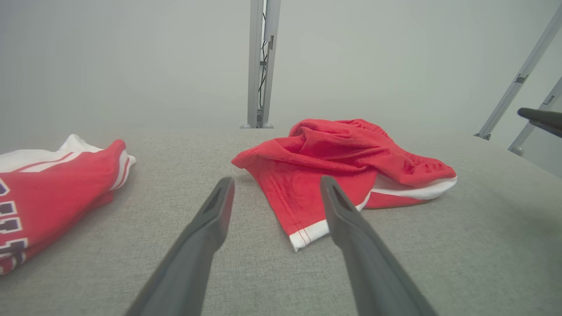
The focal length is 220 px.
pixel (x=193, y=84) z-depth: 60.4 centimetres.
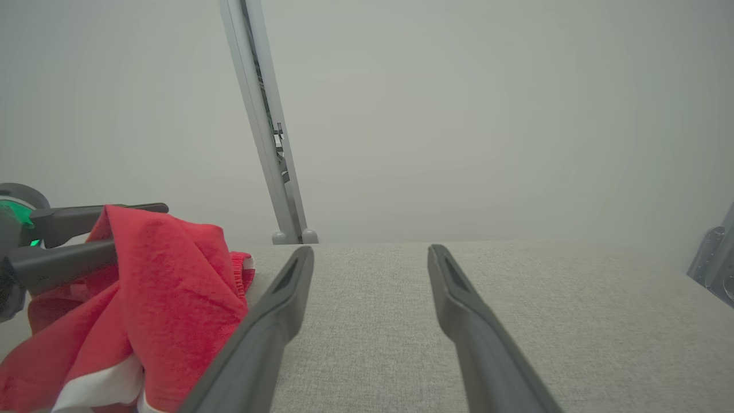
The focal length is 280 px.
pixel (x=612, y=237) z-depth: 60.5 centimetres.
